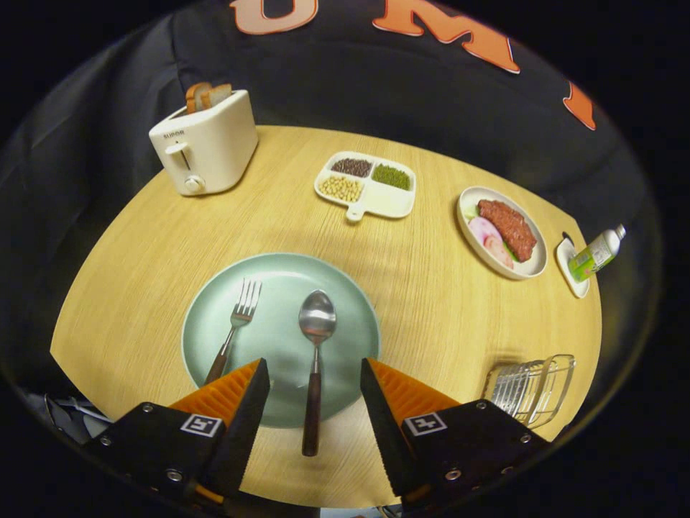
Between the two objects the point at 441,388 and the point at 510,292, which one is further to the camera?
the point at 510,292

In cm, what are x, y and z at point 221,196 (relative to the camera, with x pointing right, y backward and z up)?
(-21.5, -36.2, 13.1)

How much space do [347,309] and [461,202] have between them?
285mm

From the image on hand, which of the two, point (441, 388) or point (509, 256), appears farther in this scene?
point (509, 256)

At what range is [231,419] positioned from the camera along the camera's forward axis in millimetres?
67

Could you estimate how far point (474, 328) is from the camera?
0.898 feet

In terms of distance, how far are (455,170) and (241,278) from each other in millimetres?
541

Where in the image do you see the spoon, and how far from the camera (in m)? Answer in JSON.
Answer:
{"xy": [315, 352], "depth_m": 0.232}

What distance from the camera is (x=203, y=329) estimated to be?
0.726ft

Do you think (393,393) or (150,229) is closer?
(393,393)

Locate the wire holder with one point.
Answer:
[532,389]

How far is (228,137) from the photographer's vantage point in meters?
0.29

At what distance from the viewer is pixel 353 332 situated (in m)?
0.25

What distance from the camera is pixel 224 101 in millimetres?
257

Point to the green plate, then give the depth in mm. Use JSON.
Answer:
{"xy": [346, 316], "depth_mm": 257}

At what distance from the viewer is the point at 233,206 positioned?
0.35 m

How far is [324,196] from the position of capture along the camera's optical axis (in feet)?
1.18

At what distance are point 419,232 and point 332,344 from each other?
23.4 cm

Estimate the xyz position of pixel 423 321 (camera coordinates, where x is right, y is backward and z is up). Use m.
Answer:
(0.101, -0.276, -0.087)

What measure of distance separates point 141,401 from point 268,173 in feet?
1.61

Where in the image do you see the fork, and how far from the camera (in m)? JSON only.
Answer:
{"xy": [237, 320], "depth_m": 0.237}
